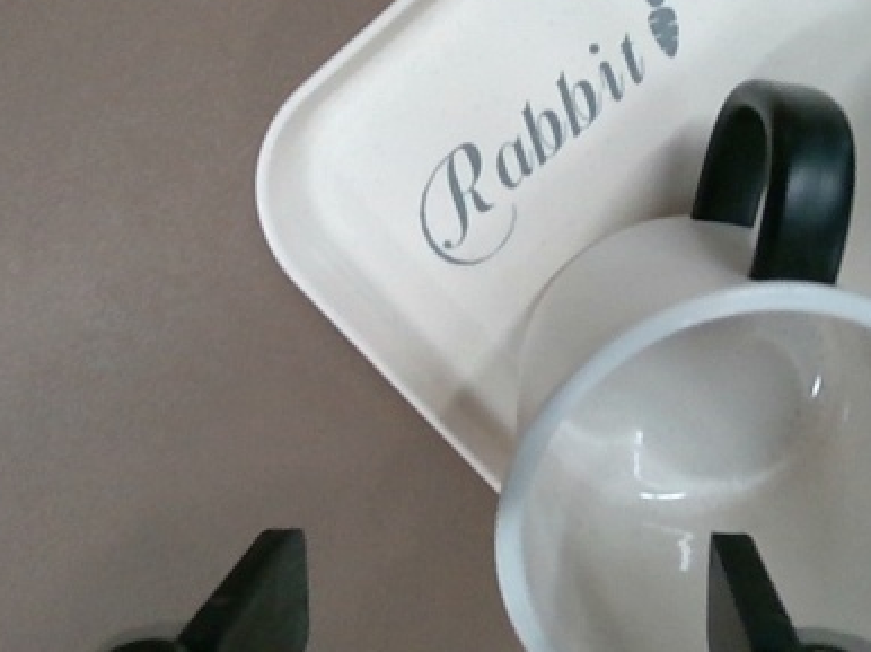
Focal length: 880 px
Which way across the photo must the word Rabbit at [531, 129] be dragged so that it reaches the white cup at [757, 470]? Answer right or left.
right
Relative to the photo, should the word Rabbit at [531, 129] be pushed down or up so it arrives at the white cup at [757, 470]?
down
